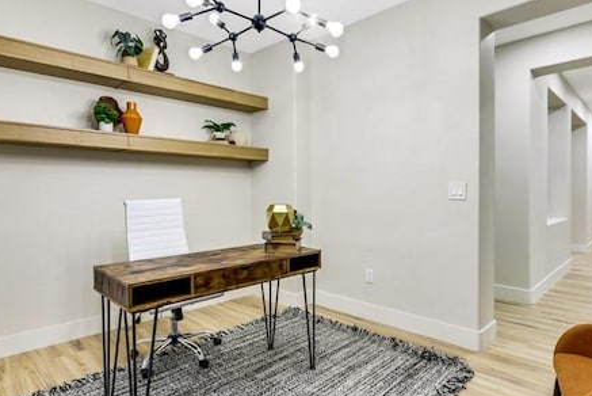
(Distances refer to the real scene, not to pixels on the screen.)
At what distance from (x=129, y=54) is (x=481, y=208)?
3053 millimetres

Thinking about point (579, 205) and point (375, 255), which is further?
point (579, 205)

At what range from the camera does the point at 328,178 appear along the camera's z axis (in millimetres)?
3546

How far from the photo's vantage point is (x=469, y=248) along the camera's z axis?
2.65 m

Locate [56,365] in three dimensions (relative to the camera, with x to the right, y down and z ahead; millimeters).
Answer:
(-1604, 1109, 2458)

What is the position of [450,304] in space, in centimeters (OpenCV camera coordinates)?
(118, 80, 276)

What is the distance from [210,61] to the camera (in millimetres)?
3703

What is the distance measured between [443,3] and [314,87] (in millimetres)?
1372

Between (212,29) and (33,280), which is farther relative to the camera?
(212,29)

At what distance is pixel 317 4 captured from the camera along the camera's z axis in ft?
9.71

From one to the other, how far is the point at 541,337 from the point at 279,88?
321 centimetres

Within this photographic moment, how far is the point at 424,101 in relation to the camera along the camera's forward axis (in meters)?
2.83

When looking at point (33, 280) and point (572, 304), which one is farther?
point (572, 304)

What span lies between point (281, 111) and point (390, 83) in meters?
1.20

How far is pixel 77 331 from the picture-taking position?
9.49 ft

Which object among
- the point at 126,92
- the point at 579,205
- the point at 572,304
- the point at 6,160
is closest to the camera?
the point at 6,160

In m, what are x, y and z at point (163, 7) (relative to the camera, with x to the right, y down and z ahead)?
(-1.14, -1.65, 3.00)

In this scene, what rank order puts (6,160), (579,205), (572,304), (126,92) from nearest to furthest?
(6,160) < (126,92) < (572,304) < (579,205)

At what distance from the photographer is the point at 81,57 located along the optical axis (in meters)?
2.64

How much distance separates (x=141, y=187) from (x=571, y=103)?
590 centimetres

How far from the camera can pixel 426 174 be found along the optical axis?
9.35 ft

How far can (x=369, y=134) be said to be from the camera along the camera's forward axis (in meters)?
3.20

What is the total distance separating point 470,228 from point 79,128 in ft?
10.2
